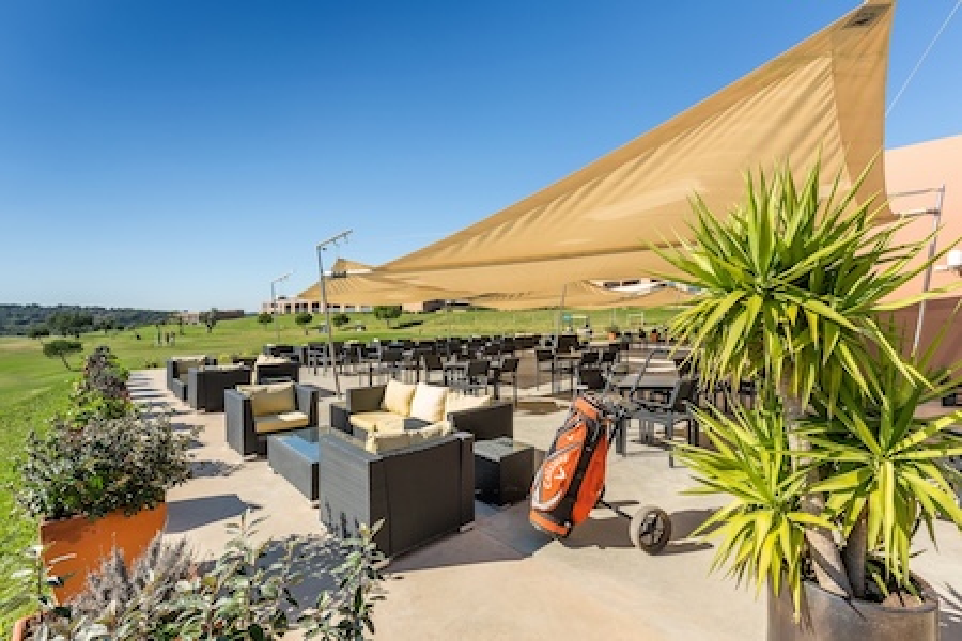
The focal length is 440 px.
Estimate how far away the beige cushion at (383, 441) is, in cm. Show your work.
Opposite edges: (364, 443), (408, 441)
Actual size ≈ 30.5 cm
Size in the image = sqrt((408 - 364)^2 + (443 - 441)^2) = 44 px
Depth = focal length * actual size / size in the image = 440 * 30.5 / 44 = 305.0 cm
